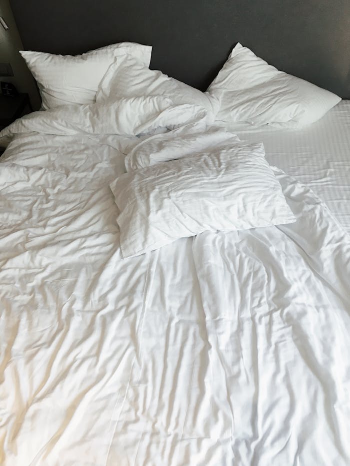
Question: distance from camera to the pillow at x=198, y=197? (in feet) Tell me briefly.
Answer: From where the picture was taken, the pillow at x=198, y=197 is about 7.6 ft away.

Question: distance from camera to the point at x=246, y=248? (in feet) Tell me briefly.
Answer: From where the picture was taken, the point at x=246, y=248 is about 7.6 ft away.

Question: distance from camera to the point at x=122, y=107? (in feet) Tell me briefly.
Answer: From where the picture was taken, the point at x=122, y=107 is about 9.6 ft away.

